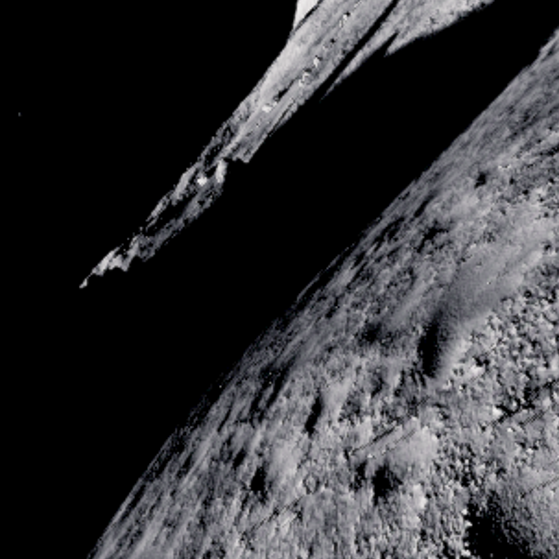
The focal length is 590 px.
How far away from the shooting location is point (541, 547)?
2.84 m

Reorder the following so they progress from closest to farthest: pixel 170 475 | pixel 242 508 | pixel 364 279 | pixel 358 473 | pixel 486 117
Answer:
pixel 358 473
pixel 242 508
pixel 364 279
pixel 170 475
pixel 486 117

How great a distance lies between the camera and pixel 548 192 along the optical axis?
564 centimetres

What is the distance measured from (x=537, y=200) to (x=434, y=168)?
10.2 metres

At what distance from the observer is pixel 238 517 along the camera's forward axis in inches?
258

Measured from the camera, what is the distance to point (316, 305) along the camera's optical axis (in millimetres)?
12038

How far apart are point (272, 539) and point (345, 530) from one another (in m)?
1.27

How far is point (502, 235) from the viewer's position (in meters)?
5.85

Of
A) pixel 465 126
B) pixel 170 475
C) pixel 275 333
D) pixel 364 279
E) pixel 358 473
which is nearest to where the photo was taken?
pixel 358 473

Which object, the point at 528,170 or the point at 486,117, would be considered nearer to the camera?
the point at 528,170

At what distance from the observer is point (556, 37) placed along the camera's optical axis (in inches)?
712

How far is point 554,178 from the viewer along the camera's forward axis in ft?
19.1

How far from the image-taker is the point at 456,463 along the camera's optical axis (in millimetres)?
3750

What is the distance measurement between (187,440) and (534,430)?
977 centimetres

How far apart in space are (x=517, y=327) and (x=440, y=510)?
140cm

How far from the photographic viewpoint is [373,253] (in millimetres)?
11173

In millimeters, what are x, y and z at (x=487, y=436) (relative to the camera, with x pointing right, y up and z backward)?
(1269, -954, -3681)

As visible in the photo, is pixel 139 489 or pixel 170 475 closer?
pixel 170 475

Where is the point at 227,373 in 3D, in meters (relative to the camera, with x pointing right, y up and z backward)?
(-1.29, -2.32, -14.62)

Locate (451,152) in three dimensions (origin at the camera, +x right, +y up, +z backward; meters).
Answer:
(4.48, 3.34, -15.60)

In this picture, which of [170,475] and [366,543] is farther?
[170,475]

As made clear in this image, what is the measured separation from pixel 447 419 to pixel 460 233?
11.6 ft

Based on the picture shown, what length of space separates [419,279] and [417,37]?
4585 cm
